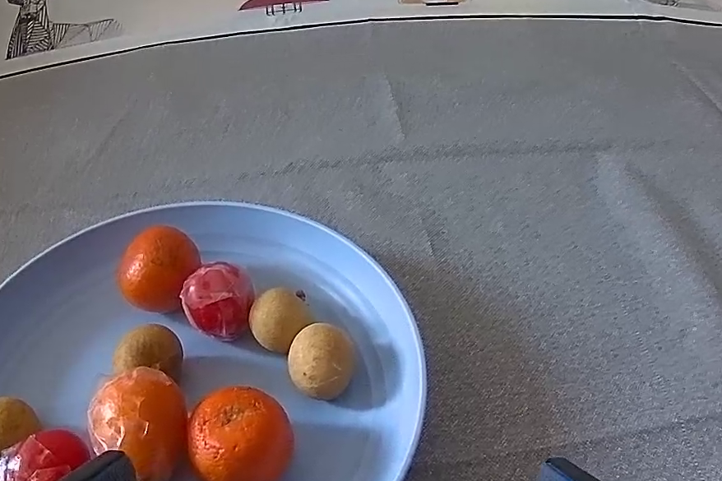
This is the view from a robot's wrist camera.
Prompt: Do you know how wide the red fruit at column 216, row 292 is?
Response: 29 millimetres.

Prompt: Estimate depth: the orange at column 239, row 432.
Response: 200 millimetres.

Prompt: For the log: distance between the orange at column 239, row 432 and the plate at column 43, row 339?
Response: 123 millimetres.

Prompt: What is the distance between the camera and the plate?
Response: 262 millimetres.

